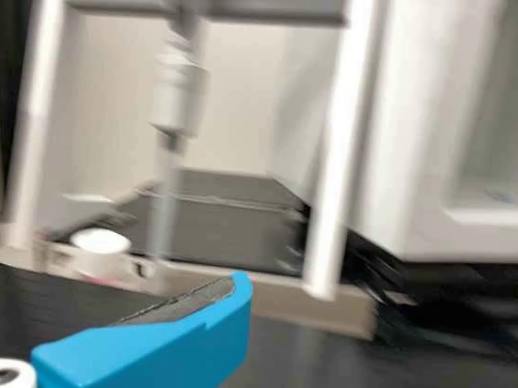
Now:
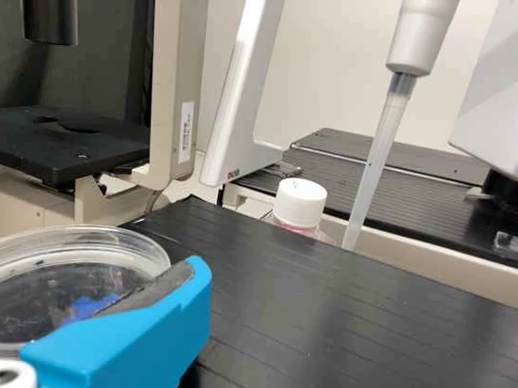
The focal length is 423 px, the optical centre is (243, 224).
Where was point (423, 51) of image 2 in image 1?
[179, 113]
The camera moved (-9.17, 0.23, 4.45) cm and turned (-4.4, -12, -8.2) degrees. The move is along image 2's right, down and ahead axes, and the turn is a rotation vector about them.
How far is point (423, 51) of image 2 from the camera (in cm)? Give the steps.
Match in image 1: (179, 113)
Lens distortion: small
Corrected for the turn = (179, 113) rotated by (4.4, 12, 8.2) degrees = (287, 76)
Disparity in x = 287 - 423 = -136 px
Pixels from centre = 287 - 243 = 44 px
Depth = (focal length * move right - pixels from centre * move ahead) / disparity = (423 * (-9.17) - 44 * 4.45) / (-136) = (-3878.91 - 195.8) / (-136) = -4074.71 / (-136) = 30.0 cm
